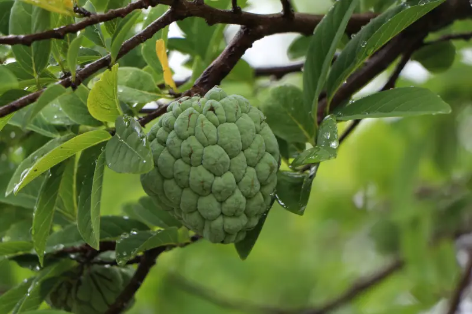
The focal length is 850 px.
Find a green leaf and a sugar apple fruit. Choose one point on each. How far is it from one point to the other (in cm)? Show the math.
Green leaf: at (395, 105), depth ≈ 48.6 cm
Sugar apple fruit: at (213, 164), depth ≈ 47.2 cm
Difference across the image ≈ 10.9 cm
Depth difference = 48.6 - 47.2 = 1.4 cm
Distance = √(difference across the image² + depth difference²) = √(10.9² + 1.4²) = 11.0 cm
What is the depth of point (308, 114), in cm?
55.0
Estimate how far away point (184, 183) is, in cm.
47.7
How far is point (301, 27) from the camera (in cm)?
56.7
